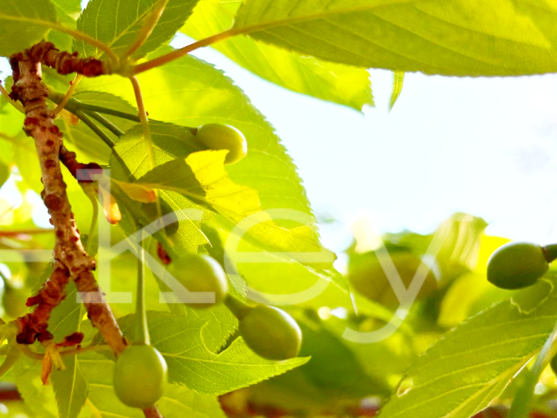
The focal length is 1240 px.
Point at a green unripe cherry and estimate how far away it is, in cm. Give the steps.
Location: (140, 376)
Opposite edges: (135, 406), (144, 344)
Size in the image = √((144 − 135)² + (406 − 344)²) = 63 px
Real size ≈ 1.3 cm
Depth = focal length × real size ÷ size in the image = 1240 × 1.3 ÷ 63 = 25.6 cm
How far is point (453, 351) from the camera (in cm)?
27.8
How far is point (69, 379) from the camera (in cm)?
31.2
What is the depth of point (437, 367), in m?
0.28
